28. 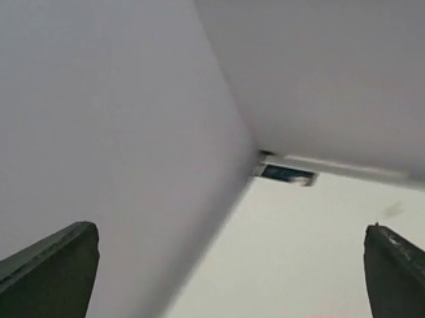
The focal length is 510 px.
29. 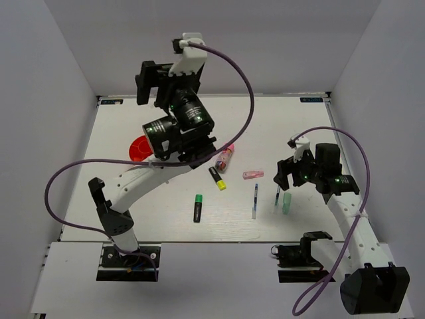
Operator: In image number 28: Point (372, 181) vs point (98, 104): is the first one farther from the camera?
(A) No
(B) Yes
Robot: (B)
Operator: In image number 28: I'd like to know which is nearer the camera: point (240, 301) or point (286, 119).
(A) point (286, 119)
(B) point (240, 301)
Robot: (B)
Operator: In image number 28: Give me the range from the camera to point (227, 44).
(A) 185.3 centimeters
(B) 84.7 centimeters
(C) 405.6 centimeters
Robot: (B)
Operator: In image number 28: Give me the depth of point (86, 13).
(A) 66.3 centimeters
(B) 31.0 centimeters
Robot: (A)
